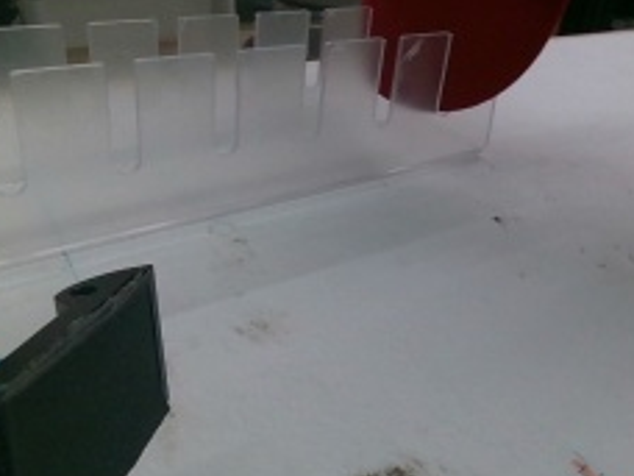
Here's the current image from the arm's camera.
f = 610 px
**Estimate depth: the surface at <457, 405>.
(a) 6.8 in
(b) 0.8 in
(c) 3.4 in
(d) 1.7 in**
a

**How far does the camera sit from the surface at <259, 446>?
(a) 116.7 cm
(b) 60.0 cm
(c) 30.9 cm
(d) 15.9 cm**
d

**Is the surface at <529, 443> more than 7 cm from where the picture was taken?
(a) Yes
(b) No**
a

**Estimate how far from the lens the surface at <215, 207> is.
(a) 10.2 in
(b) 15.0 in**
a

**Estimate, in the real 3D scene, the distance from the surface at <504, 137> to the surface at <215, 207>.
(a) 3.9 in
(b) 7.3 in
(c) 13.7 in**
b

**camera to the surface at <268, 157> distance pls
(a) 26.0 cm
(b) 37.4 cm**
a

